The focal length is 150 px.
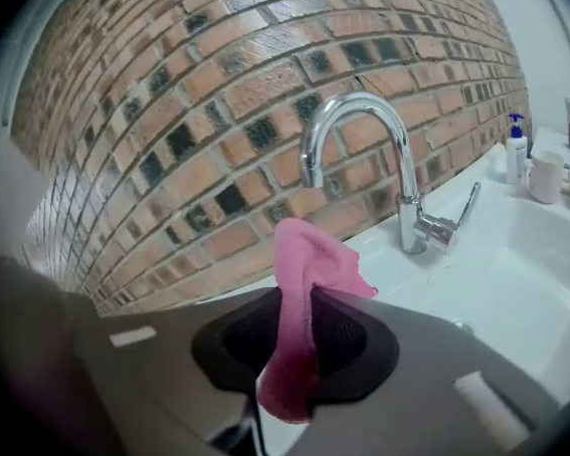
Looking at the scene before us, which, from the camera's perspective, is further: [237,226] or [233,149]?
[237,226]

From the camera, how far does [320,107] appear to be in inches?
4.44

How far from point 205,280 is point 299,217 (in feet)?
0.820

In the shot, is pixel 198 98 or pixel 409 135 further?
pixel 409 135

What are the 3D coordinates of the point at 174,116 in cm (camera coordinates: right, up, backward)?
(-17.4, 16.6, -17.1)

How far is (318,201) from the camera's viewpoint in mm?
242

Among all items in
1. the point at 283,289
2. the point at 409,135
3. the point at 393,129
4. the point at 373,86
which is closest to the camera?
the point at 283,289

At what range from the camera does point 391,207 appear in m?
0.250

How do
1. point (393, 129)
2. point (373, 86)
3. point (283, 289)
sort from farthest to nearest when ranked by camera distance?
1. point (373, 86)
2. point (393, 129)
3. point (283, 289)

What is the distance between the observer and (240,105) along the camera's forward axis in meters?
0.173

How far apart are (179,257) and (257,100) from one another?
0.321 m

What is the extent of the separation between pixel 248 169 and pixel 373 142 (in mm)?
204

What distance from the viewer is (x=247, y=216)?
250 millimetres

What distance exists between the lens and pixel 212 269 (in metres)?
0.301

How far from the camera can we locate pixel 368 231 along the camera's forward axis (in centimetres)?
26.7

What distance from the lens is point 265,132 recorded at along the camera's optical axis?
19.2 centimetres

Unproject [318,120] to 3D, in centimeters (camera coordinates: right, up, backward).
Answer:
(2.8, 9.7, -11.5)

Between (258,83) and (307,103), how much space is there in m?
0.075

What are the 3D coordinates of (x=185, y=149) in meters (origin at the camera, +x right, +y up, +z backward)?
(-0.156, 0.118, -0.196)

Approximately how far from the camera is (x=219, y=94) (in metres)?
0.164

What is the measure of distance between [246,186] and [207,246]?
5.53 inches

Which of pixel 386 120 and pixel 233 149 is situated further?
pixel 233 149

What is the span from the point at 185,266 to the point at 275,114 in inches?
13.21
